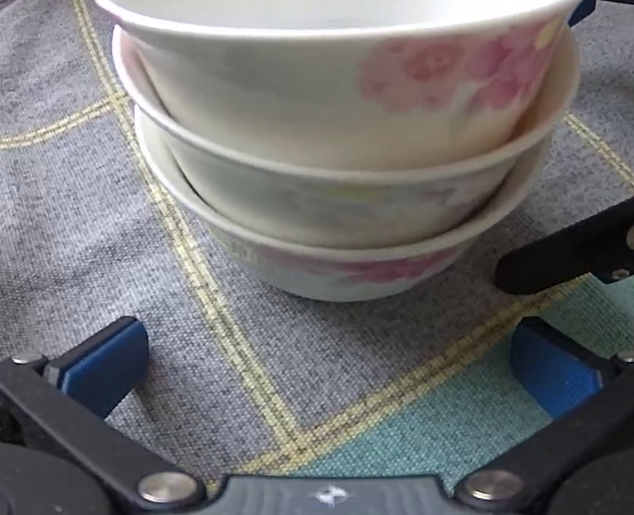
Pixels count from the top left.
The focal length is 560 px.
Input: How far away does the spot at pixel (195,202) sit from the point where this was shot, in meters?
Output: 0.114
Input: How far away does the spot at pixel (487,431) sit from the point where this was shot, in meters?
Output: 0.138
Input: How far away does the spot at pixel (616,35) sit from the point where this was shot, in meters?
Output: 0.233
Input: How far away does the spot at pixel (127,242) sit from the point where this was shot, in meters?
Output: 0.172
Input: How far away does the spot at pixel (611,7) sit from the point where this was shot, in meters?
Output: 0.249
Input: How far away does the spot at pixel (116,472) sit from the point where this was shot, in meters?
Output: 0.065
